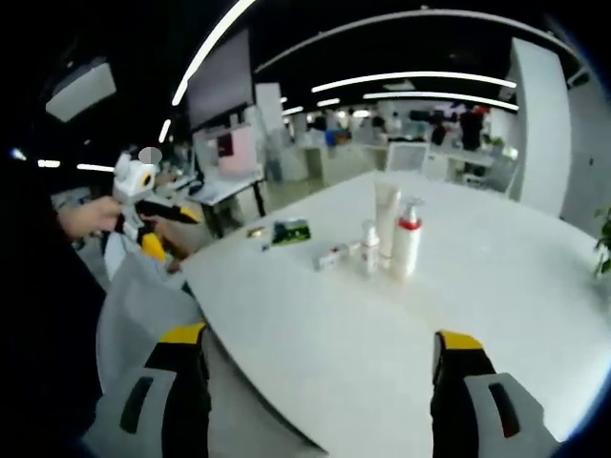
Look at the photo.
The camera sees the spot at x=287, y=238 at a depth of 59.4 cm.
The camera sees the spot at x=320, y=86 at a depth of 431.2 cm.
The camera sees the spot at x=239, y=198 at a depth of 211.0 cm.
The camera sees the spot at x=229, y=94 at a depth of 57.3 cm.
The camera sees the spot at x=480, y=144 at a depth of 287.6 cm.
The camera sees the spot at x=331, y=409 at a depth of 19.3 cm.
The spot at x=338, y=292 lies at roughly 38.7 cm from the camera.
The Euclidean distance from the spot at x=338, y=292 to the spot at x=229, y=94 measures 77.7 cm.
